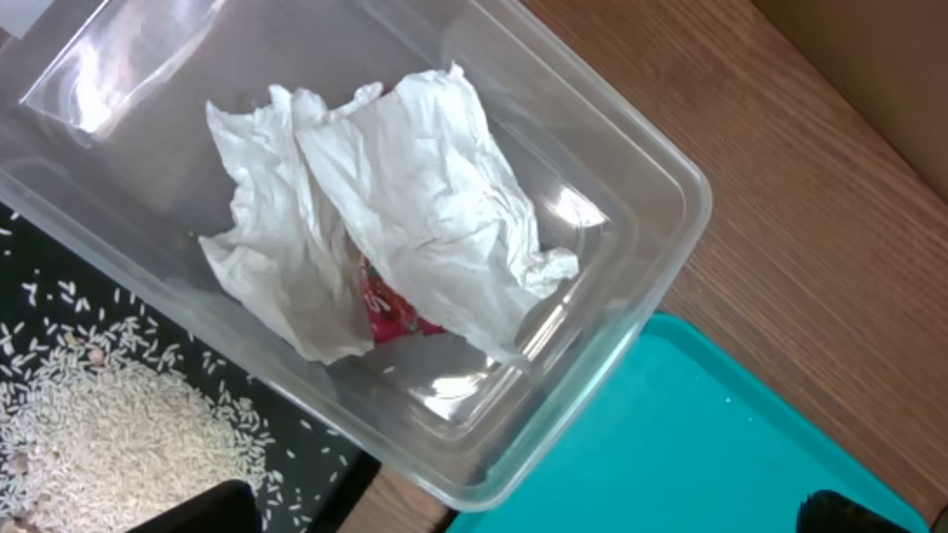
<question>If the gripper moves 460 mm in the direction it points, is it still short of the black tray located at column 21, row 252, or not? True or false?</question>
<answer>False.</answer>
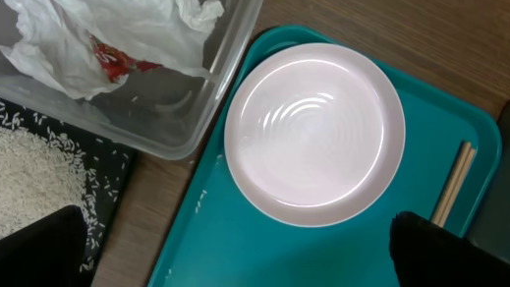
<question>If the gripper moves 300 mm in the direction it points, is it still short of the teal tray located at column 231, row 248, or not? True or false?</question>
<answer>False.</answer>
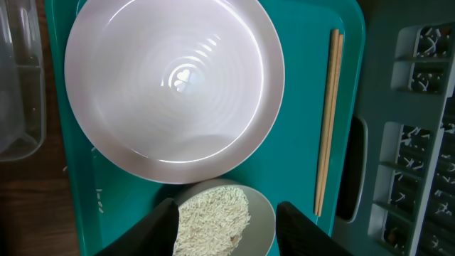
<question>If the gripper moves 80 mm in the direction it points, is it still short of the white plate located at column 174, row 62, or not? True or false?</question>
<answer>True.</answer>
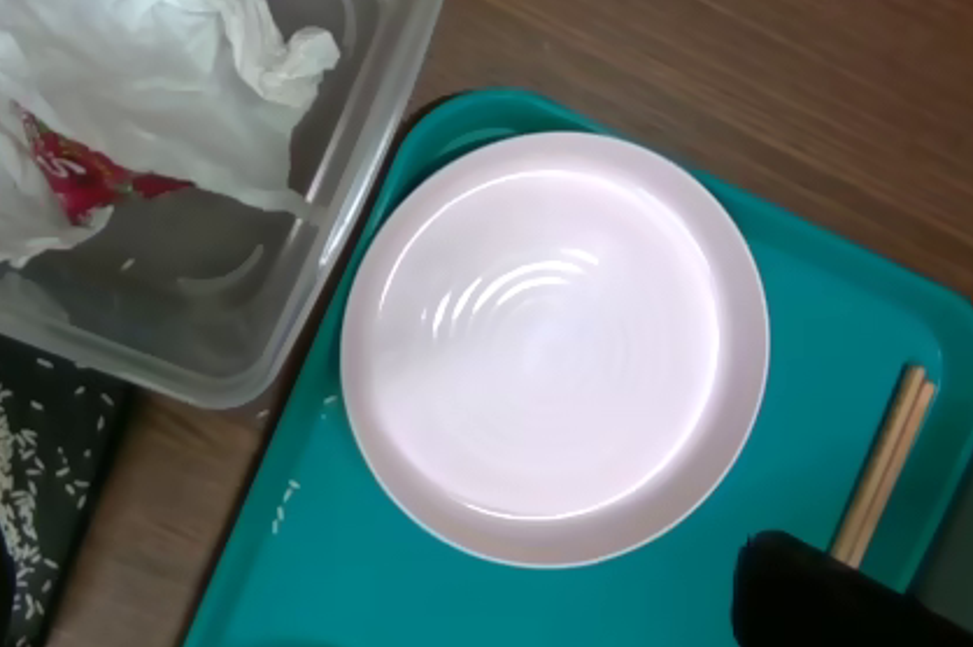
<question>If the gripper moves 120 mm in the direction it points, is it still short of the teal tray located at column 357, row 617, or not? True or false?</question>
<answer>True.</answer>
